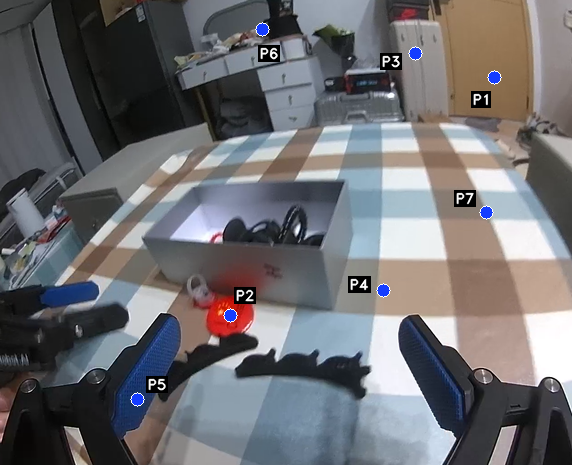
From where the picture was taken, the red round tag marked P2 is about 0.22 m away.
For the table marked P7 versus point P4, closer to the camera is point P4.
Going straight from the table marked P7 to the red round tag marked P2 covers 0.29 m.
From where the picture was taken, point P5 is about 0.07 m away.
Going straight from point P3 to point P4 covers 1.57 m.
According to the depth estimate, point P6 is 1.67 m from the camera.
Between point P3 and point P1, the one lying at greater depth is point P1.
